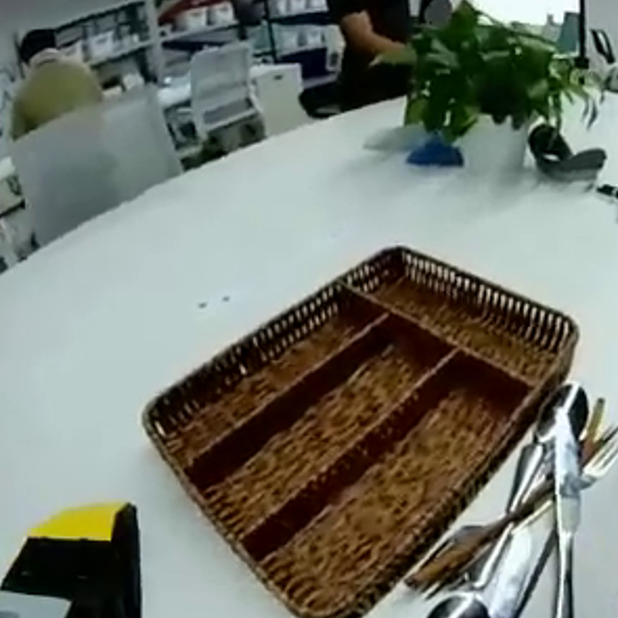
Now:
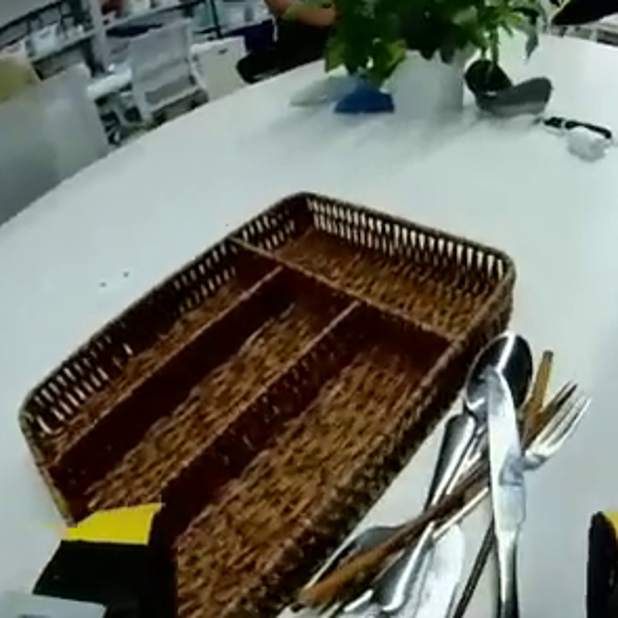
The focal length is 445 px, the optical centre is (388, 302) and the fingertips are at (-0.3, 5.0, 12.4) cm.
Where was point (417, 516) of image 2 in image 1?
[500, 518]
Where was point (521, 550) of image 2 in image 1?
[576, 546]
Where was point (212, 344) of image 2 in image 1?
[330, 374]
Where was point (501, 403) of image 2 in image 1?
[565, 436]
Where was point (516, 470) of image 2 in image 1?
[574, 487]
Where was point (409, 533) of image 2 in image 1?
[494, 530]
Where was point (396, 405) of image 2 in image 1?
[484, 434]
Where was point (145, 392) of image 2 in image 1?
[272, 410]
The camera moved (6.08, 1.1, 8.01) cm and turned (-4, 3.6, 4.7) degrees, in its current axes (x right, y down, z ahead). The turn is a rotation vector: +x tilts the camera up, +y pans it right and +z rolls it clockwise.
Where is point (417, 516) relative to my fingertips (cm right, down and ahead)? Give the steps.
In image 1: (500, 518)
Lens distortion: too large to triangulate
Depth by eye ≈ 22.9 cm
Right of the camera ≈ 1.7 cm
Down from the camera ≈ 12.0 cm
Offset = (right, down, depth) − fingertips = (1.7, 12.0, 22.9) − (-0.3, 5.0, 12.4) = (2.0, 7.0, 10.5) cm
Is that point where the fingertips would close? no
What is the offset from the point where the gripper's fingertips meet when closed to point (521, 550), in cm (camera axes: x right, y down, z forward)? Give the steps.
In image 1: (576, 546)
Lens distortion: too large to triangulate
Depth by eye ≈ 22.0 cm
Right of the camera ≈ 7.7 cm
Down from the camera ≈ 14.3 cm
Offset = (right, down, depth) − fingertips = (7.7, 14.3, 22.0) − (-0.3, 5.0, 12.4) = (8.0, 9.3, 9.6) cm
Is that point where the fingertips would close? no
